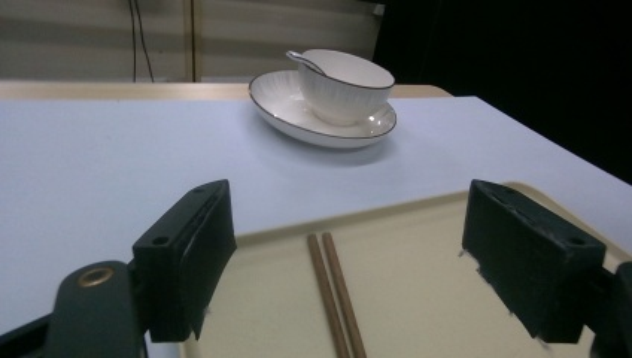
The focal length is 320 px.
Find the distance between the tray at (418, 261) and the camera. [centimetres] 25.2 centimetres
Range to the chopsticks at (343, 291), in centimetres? 21.3 centimetres
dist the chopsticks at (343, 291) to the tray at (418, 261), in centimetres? 7.3 centimetres
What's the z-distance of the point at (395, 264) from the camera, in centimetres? 24.4 centimetres
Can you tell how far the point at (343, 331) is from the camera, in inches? 7.7 inches
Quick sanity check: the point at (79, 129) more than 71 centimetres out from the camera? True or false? False
